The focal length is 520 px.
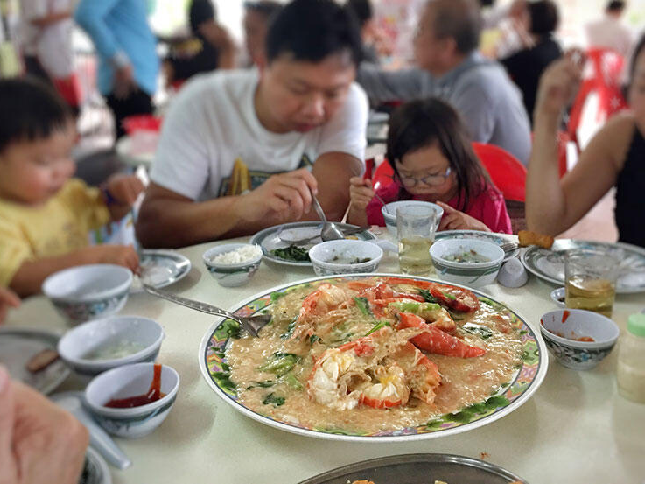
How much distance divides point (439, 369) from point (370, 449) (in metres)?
0.17

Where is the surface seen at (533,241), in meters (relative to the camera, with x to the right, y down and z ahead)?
(0.38, 0.00, 0.90)

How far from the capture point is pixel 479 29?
1.40 meters

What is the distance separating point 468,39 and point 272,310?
1085 mm

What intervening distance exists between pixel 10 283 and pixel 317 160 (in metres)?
0.70

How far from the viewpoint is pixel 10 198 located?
431 mm

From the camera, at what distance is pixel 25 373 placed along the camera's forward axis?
0.49 m

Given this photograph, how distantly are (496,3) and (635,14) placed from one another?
641 mm

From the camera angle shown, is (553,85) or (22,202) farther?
(553,85)

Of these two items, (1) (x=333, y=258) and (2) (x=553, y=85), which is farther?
(1) (x=333, y=258)

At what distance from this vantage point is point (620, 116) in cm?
57

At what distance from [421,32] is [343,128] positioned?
1.33 ft

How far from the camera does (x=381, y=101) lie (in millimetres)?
2985

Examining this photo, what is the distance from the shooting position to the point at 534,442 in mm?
621

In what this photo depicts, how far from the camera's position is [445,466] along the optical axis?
1.91ft

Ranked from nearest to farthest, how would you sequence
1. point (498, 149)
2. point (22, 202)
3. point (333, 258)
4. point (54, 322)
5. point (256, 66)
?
1. point (22, 202)
2. point (54, 322)
3. point (256, 66)
4. point (333, 258)
5. point (498, 149)

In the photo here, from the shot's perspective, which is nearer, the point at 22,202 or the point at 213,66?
the point at 22,202

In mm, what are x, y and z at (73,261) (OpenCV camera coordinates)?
(-246, 19, 523)

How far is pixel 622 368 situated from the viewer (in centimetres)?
61

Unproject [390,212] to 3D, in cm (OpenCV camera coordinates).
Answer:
(14, -6, 106)

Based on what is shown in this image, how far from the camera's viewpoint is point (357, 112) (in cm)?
106

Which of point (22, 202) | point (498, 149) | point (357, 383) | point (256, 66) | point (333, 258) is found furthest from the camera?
point (498, 149)

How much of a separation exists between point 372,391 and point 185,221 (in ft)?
2.28
